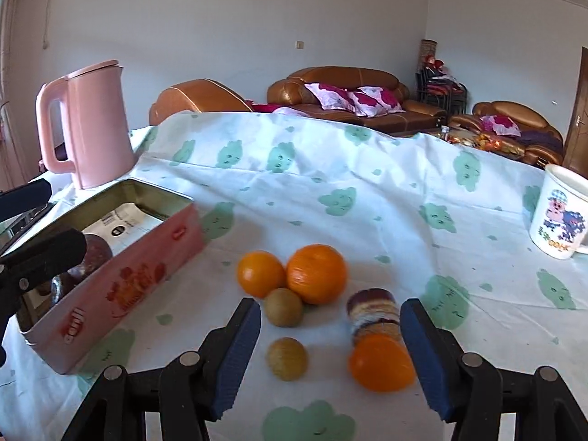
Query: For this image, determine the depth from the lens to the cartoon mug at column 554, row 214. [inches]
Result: ~10.0 inches
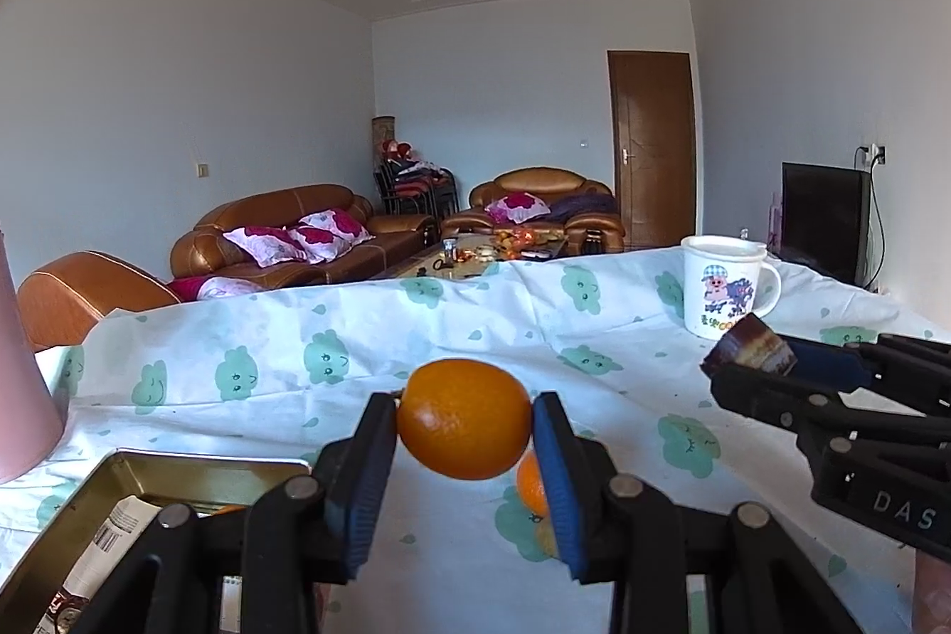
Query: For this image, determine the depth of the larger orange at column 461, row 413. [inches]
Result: ~4.3 inches
